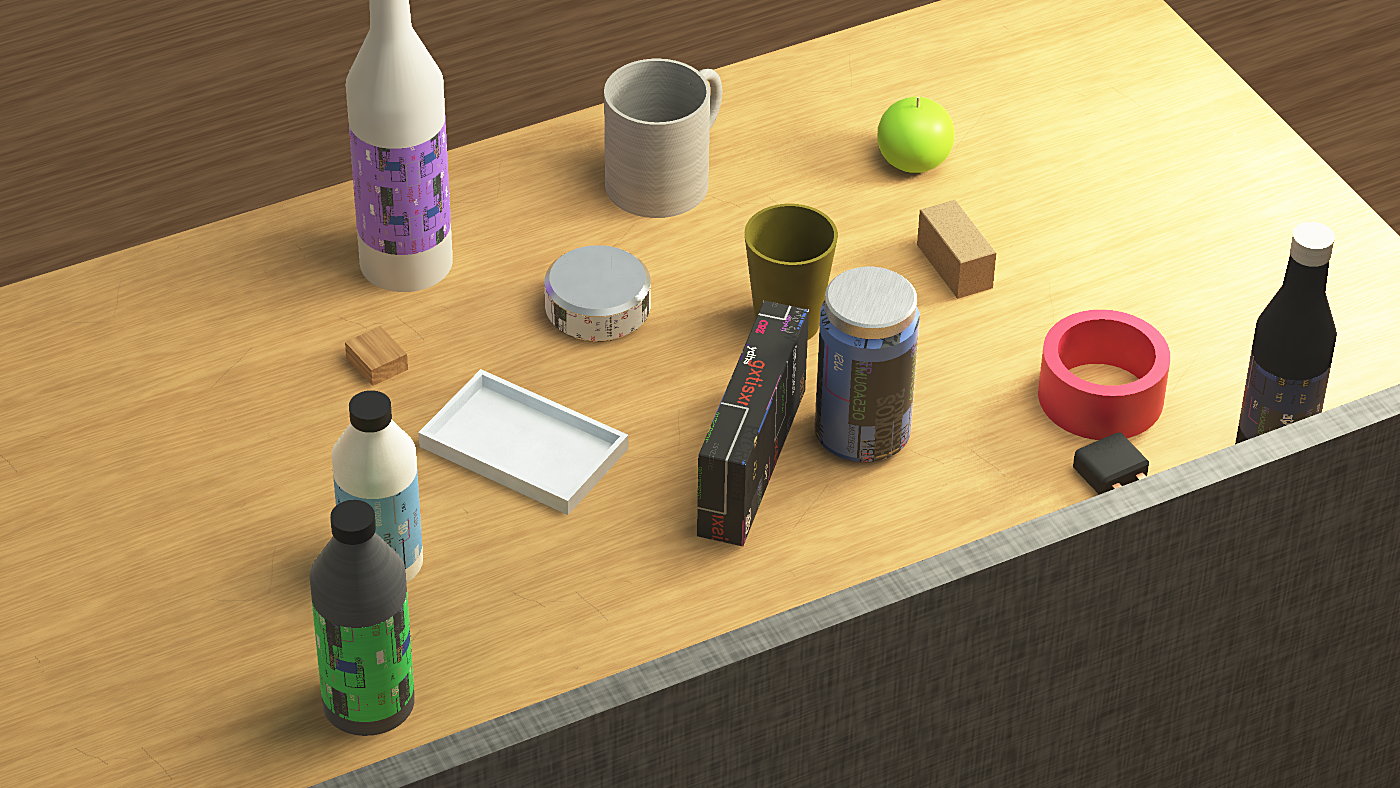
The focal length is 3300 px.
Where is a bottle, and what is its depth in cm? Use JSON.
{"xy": [362, 626], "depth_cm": 225.5}
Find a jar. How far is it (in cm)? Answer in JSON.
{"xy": [866, 364], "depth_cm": 246.0}
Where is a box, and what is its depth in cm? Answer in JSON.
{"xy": [752, 423], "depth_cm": 244.3}
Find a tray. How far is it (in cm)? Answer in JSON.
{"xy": [524, 441], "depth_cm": 254.6}
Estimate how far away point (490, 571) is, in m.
2.45
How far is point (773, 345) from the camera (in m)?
2.50
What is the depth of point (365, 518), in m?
2.23
